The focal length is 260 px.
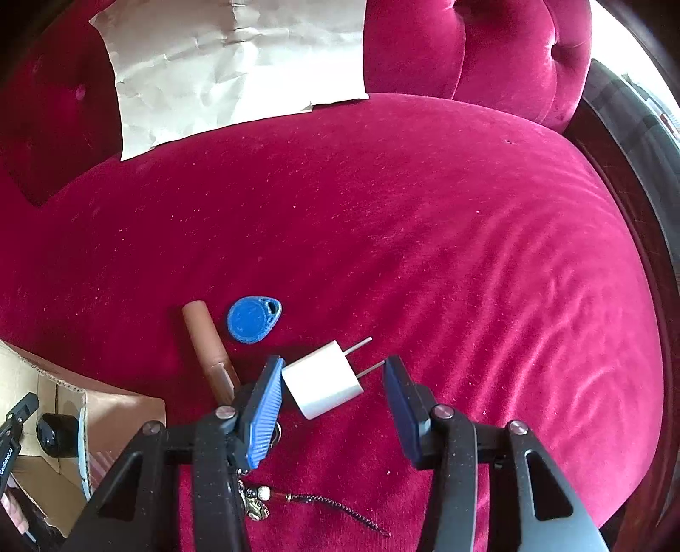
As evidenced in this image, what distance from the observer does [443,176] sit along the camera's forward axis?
0.183m

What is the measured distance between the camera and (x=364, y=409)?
13.1 cm

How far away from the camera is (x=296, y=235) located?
166mm

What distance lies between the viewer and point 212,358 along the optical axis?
12.7cm

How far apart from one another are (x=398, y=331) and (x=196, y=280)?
0.436 feet

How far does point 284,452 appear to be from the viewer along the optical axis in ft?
0.402

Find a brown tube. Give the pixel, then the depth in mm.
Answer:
[208, 346], 129 mm

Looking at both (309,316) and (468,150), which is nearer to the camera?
(309,316)

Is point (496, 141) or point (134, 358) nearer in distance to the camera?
point (134, 358)

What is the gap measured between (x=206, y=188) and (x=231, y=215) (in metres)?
0.045

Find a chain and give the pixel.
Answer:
(326, 500)

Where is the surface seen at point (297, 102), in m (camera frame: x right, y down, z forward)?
(-0.042, -0.203, 0.219)

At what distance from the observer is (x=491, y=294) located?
0.498ft

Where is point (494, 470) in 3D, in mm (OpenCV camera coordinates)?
(50, 56, 57)

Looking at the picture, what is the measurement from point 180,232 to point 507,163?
0.304 metres

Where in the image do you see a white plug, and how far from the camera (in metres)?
(322, 380), 0.110 metres

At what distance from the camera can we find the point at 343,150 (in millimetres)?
193

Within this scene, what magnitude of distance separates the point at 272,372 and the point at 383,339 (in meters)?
0.069

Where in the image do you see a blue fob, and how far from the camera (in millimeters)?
(254, 319), 143 millimeters

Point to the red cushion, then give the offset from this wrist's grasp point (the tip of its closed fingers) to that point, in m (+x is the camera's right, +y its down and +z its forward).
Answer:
(446,238), offset (0.074, -0.075, 0.035)

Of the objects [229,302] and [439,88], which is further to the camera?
[439,88]

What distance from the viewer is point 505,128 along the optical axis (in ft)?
0.726
